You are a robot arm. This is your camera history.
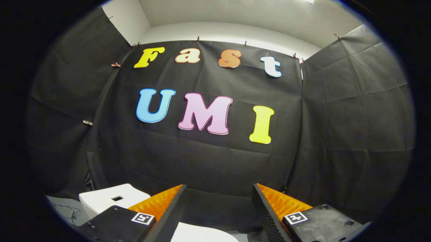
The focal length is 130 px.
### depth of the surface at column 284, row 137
913 millimeters

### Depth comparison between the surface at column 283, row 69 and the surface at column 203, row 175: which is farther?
the surface at column 283, row 69

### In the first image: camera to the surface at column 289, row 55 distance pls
1120 millimeters

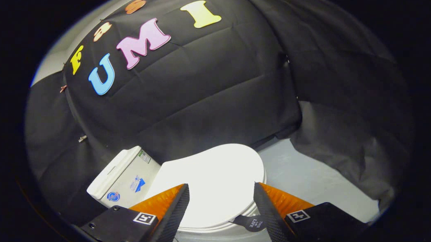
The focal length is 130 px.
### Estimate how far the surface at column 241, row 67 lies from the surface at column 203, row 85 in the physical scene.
276 millimeters

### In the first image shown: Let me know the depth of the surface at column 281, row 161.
876 millimeters

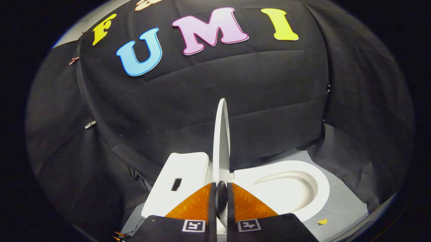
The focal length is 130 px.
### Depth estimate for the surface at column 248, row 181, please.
533 millimeters

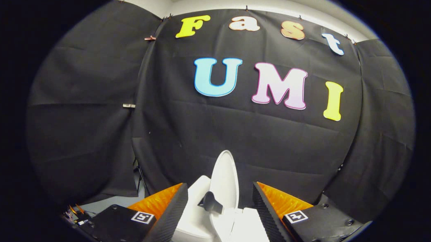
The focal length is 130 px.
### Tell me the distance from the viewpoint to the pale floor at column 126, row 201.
953 millimeters

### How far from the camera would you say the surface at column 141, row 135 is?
1069 millimeters

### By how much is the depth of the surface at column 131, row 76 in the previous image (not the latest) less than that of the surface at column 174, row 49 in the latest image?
213 millimeters

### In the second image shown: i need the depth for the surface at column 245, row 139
1004 millimeters

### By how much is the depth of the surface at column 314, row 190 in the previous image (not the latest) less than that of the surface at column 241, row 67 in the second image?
367 millimeters

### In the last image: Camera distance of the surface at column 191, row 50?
893 millimeters

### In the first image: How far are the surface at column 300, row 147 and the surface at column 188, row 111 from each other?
931 millimeters

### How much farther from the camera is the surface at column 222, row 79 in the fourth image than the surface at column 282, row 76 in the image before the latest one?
144 millimeters

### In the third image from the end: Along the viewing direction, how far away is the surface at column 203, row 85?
801 millimeters

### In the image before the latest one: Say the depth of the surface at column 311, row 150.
1188 millimeters

